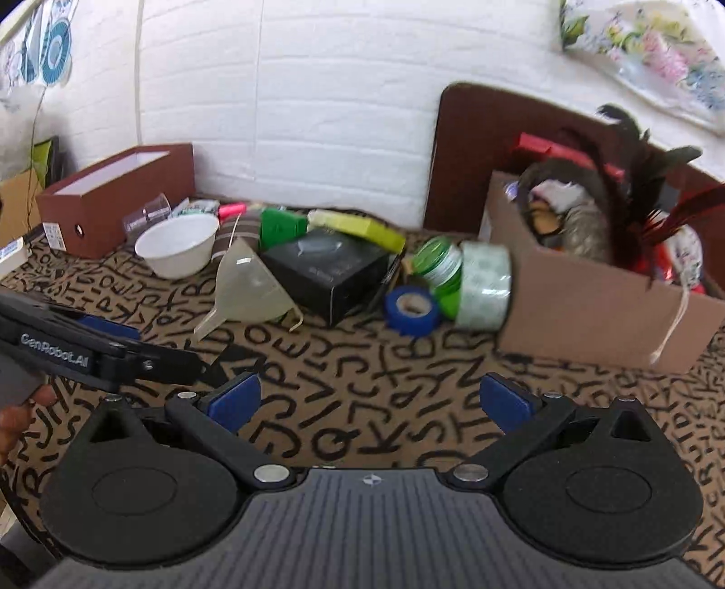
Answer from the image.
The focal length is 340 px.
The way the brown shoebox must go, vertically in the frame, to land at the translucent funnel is down.
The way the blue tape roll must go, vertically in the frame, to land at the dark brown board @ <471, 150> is up.
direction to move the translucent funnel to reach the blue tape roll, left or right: right
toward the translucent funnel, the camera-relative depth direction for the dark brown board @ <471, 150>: closer
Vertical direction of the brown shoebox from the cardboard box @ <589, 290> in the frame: up
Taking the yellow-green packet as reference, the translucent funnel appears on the left side in the photo.
